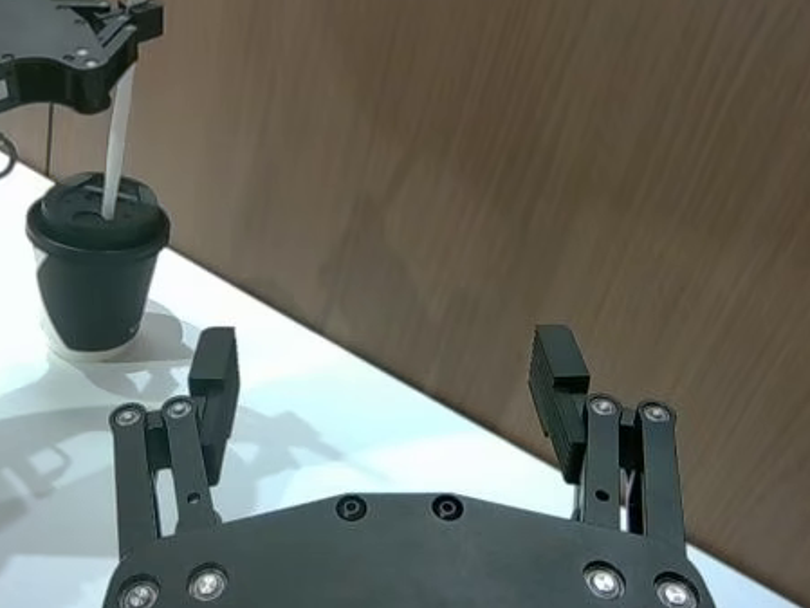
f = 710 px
The physical length of the black cup at <94, 262> comes to roughly twelve centimetres.
The width across the black cup at <94, 262> works out to seven centimetres.
The black cup at <94, 262> appears at a camera distance of forty-two centimetres.
